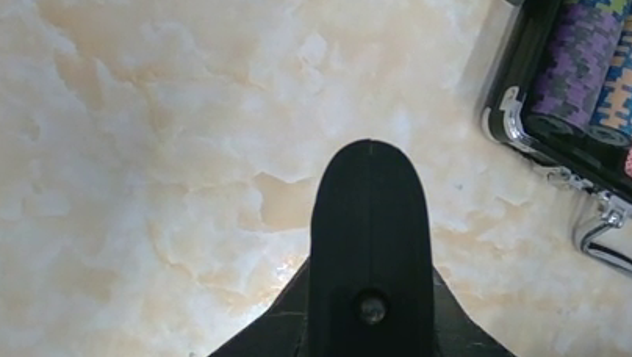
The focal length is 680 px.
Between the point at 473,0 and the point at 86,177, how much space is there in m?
0.231

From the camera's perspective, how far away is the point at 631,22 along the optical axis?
1.268 ft

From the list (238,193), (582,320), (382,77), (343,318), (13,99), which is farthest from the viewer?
(582,320)

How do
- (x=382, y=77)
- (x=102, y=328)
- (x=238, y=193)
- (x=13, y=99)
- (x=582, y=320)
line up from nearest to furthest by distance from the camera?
(x=13, y=99) < (x=102, y=328) < (x=238, y=193) < (x=382, y=77) < (x=582, y=320)

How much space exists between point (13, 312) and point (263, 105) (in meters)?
0.147

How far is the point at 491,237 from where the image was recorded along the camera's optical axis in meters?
0.403

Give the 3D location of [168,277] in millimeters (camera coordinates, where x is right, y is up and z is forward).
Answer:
(-70, -48, 329)

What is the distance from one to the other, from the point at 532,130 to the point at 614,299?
16.2 cm

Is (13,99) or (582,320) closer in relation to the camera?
(13,99)

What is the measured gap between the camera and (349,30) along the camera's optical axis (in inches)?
14.05

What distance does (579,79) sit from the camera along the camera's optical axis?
36.2 centimetres

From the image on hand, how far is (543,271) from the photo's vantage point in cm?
42.1

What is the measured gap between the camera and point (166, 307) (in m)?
0.330

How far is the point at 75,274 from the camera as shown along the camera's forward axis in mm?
313

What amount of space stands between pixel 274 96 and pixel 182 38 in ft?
0.172

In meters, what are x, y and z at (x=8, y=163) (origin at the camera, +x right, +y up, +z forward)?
(-0.131, 0.006, 0.300)

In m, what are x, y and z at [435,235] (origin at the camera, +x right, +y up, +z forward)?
(0.070, -0.033, 0.387)

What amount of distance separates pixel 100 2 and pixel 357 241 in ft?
0.874

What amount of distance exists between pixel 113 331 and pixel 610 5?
31.1 cm

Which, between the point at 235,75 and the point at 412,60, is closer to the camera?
the point at 235,75

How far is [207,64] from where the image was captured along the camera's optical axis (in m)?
0.330

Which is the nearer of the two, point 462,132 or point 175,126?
point 175,126

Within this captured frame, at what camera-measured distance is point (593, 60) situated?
36.4 centimetres
